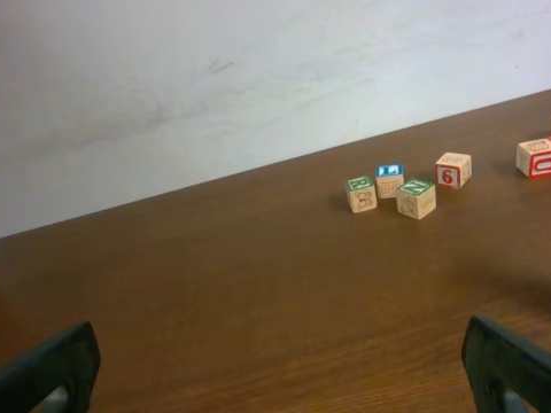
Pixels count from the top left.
(1) Which is the more distant of the point at (444, 63) and the point at (9, 336)?
Solution: the point at (444, 63)
(2) Using depth, how far is the white wall seen at (258, 69) from the point at (444, 63)?
Solution: 288mm
(3) Which has the lower depth value, the point at (255, 60) or the point at (442, 181)?
Solution: the point at (442, 181)
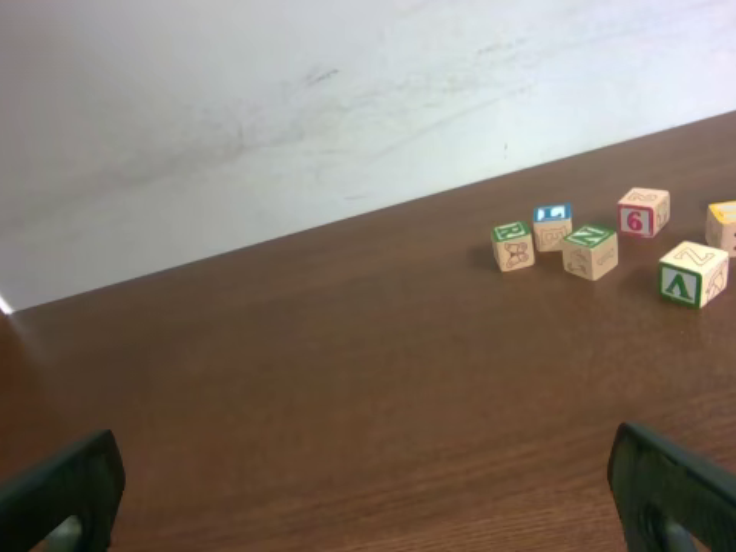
(4) Which is the more distant of the point at (184, 339) and the point at (542, 121)?
Solution: the point at (542, 121)
(5) Using depth, how far is the point at (413, 262) from the point at (542, 121)?
Solution: 246mm
(6) Which has the lower depth value, the point at (112, 295) or the point at (144, 520)?
Solution: the point at (144, 520)
